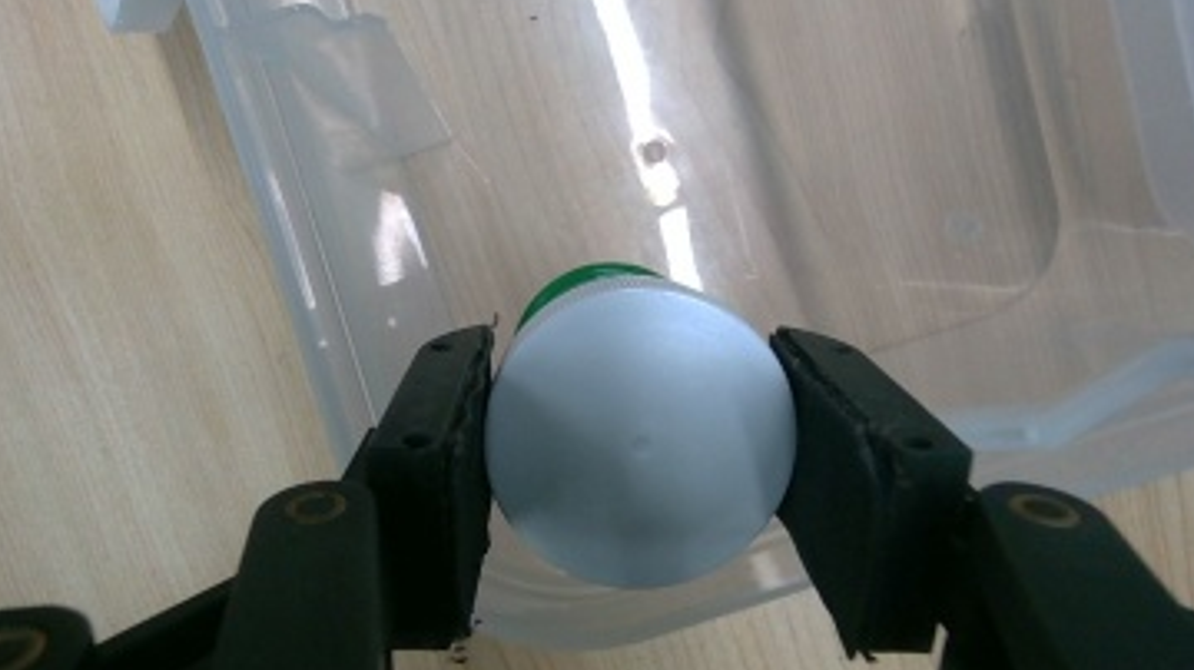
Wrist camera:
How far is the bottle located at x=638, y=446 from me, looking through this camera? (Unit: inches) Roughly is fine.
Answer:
Roughly 3 in
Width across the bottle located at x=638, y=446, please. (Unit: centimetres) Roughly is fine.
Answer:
Roughly 4 cm
